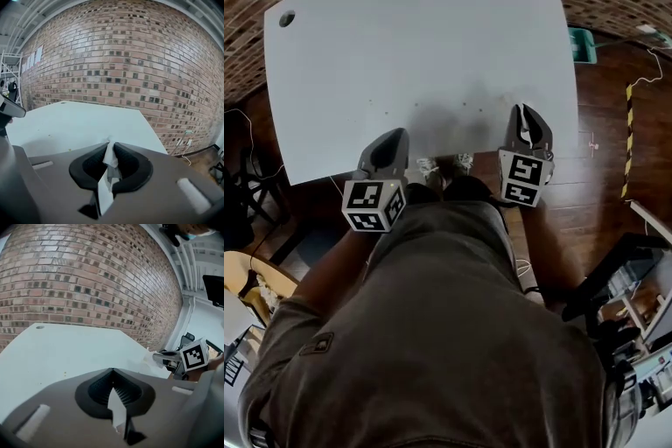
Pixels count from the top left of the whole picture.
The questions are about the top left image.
Q: Tell me the distance between the camera and the brick wall near <125, 56>. Tell me briefly.
A: Around 450 millimeters.
Q: how far the brick wall near <125, 56> from the spot at pixel <72, 163>
Tell me briefly.
A: Somewhere around 662 millimeters.
Q: Quick one: depth of the spot at pixel <51, 107>? Tell me briefly.
A: 407 millimeters or so.
Q: How far apart, point to point, are the spot at pixel <141, 55> and the spot at pixel <99, 133>? Answer in a sentence.
A: It's about 651 millimeters.
Q: How far away from the viewer does the spot at pixel <141, 55> sit? Answer in a sentence.
A: Its depth is about 423 millimeters.
Q: How far does the spot at pixel <99, 133> lie from the point of view of this shot? Tell me briefly.
A: Approximately 233 millimeters.
Q: which one closer to camera, the spot at pixel <72, 146> or the spot at pixel <165, 136>? Answer in a sentence.
A: The spot at pixel <72, 146> is in front.
Q: Compute the depth of the spot at pixel <65, 81> in camera coordinates. Answer in a sentence.
A: The depth is 592 millimeters.
